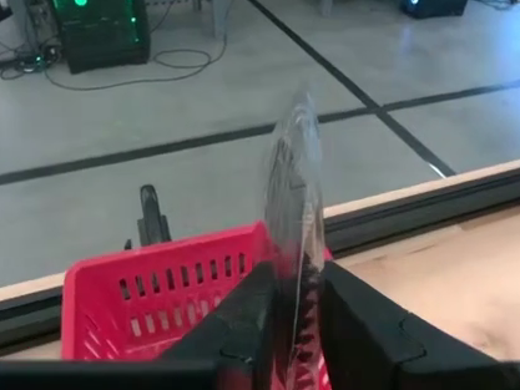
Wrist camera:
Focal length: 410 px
The horizontal offset in the image from the tool tip to the red slotted tray near [162, 290] is 2.3 in left.
Ignoring sideways offset, the red slotted tray near [162, 290] is ahead of the fingertips along the gripper's pointing direction by 2.7 in.
